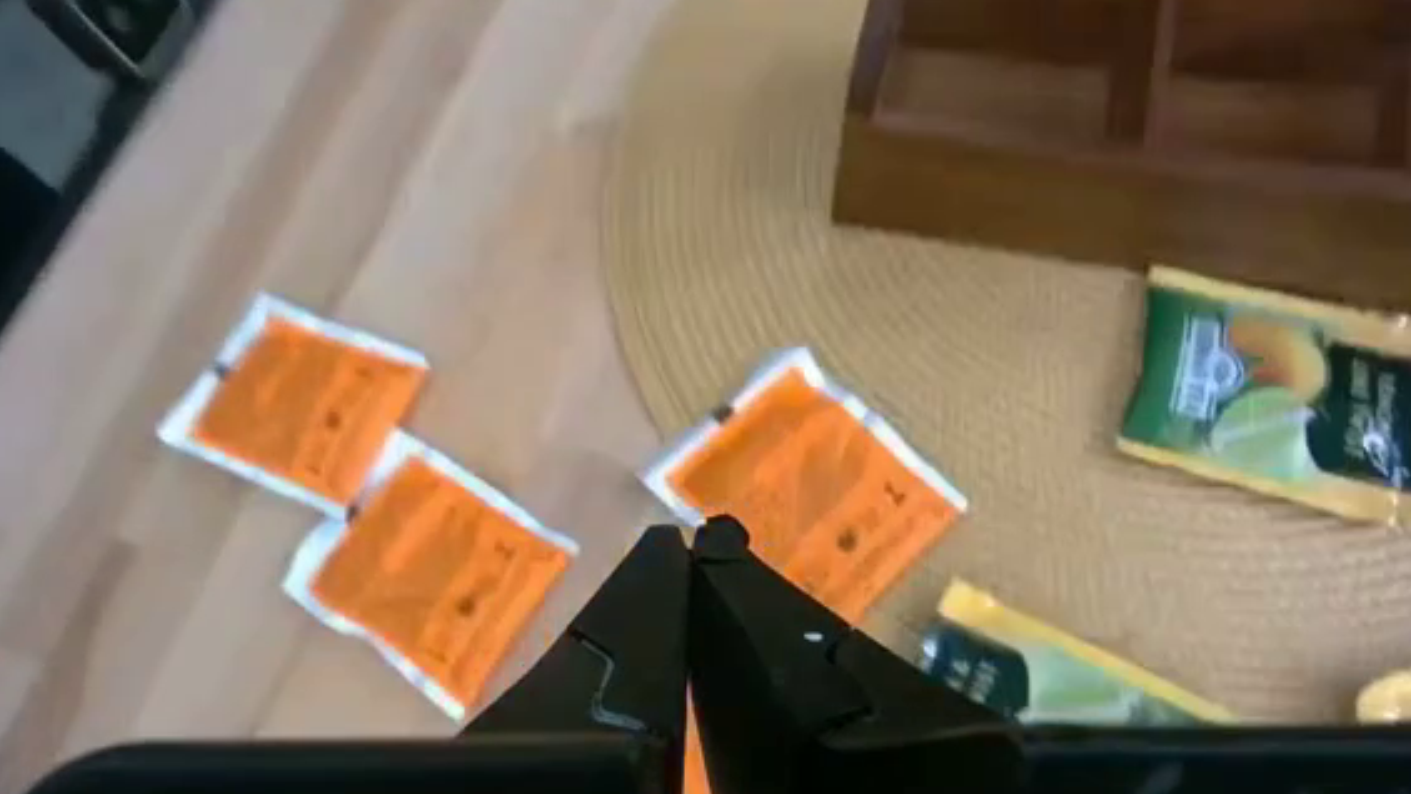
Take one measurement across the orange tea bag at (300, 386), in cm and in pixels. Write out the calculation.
True size ≈ 6.3 cm
Edge pixels: (258, 483), (328, 323)
Size in the image = √((328 - 258)² + (483 - 323)²) = 175 px
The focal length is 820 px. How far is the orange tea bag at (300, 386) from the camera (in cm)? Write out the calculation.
Depth = focal length × true size / size in the image = 820 × 6.3 / 175 = 29.5 cm
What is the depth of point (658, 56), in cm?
32.3
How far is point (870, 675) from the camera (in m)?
0.066
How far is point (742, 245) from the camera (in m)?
0.286
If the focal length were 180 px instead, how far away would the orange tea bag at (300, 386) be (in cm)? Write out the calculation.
Depth = focal length × true size / size in the image = 180 × 6.3 / 175 = 6.5 cm
